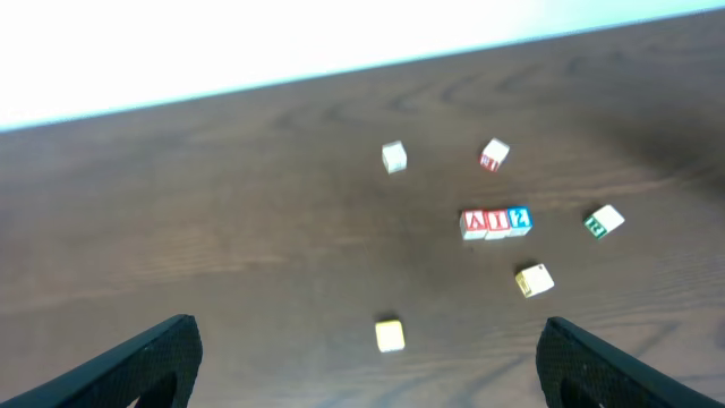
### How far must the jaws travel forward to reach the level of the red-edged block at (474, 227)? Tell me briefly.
Close to 36.3 centimeters.

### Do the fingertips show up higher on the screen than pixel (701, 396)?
Yes.

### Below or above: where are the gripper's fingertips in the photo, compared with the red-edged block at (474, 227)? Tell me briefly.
In the photo, the gripper's fingertips are below the red-edged block at (474, 227).

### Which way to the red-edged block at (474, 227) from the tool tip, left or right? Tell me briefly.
Easy: right.

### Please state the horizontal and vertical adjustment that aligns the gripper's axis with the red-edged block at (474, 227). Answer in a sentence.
Go 14.7 centimeters right and 17.4 centimeters down.

